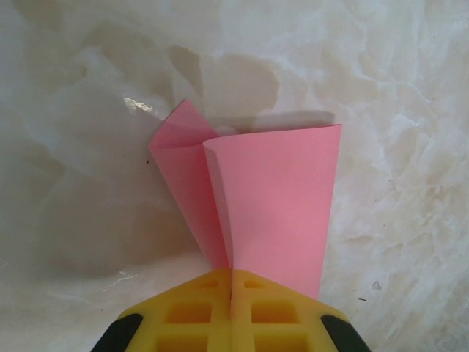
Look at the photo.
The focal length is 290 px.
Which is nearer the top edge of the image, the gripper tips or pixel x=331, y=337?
The gripper tips are nearer the top of the image than pixel x=331, y=337.
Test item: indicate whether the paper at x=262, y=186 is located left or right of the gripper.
I'm going with right.
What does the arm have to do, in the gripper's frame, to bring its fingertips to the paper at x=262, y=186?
It's 0.4in to the right, 0.8in up and 1.1in forward in the gripper's frame.
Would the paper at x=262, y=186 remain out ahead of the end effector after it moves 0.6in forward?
Yes
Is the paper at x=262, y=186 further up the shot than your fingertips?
Yes.
